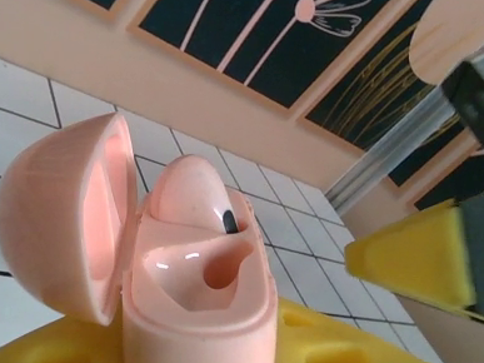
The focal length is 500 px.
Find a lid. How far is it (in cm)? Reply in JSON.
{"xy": [65, 200], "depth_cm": 6.2}
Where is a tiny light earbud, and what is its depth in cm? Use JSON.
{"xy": [188, 197], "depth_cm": 8.0}
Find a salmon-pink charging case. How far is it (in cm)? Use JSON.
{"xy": [76, 240], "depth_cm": 6.1}
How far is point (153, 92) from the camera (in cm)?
67.7
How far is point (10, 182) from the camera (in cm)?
6.7
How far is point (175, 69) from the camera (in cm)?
66.5
